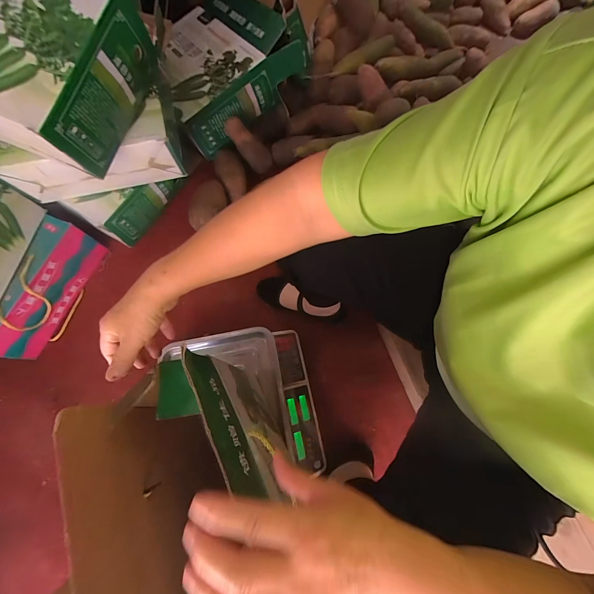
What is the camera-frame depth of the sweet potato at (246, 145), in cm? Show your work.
Opposite edges: (228, 118), (269, 170)
True size across the view ≈ 18.7 cm
Apparent size = sqrt((269 - 228)^2 + (170 - 118)^2) = 66 px
Focal length ≈ 280 px
Distance from the camera = focal length * true size / apparent size = 280 * 18.7 / 66 = 79.3 cm
